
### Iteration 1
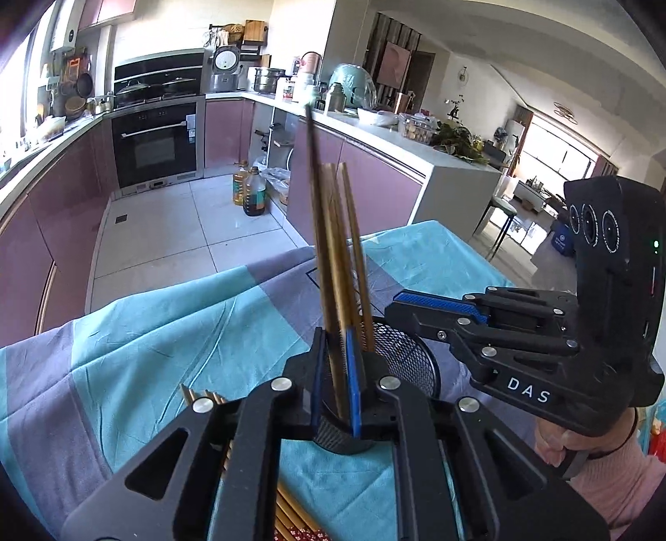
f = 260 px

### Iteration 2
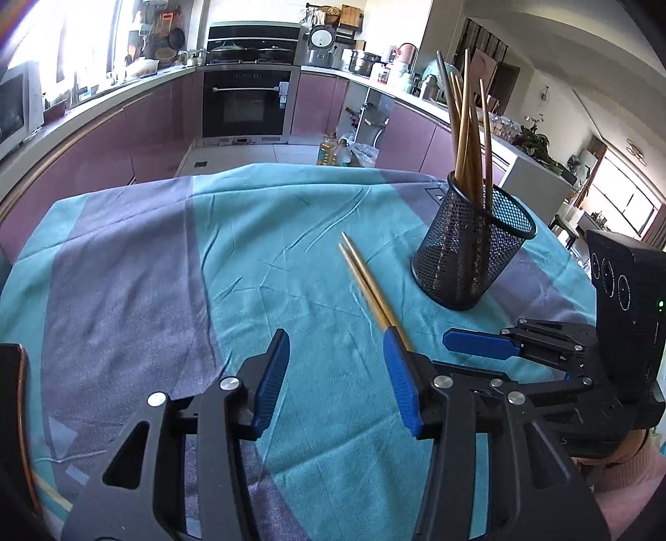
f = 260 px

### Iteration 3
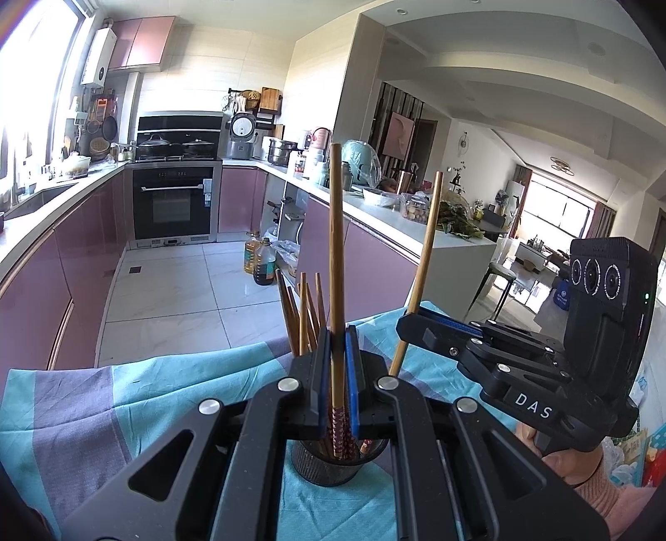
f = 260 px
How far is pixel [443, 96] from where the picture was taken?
3.11 m or so.

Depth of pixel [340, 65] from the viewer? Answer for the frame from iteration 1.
Roughly 1.28 m from the viewpoint.

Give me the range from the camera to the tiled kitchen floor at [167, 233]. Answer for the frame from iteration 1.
About 1.42 m from the camera.

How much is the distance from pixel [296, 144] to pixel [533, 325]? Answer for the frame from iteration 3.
Roughly 3.45 m in a straight line.

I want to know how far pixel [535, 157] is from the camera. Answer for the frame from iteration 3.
Maybe 3.97 m.

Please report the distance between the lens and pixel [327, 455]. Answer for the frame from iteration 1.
The depth is 0.18 m.

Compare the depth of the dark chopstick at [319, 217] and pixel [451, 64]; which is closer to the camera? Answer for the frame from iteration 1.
The dark chopstick at [319, 217] is in front.

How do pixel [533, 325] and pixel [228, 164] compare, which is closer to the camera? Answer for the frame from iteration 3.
That's pixel [228, 164].

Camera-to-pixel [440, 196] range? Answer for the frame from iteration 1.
0.76 m, roughly.

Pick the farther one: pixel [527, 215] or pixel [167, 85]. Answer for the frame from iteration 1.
That's pixel [527, 215].

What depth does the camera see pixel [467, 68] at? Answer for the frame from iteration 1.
I'd say 3.10 m.

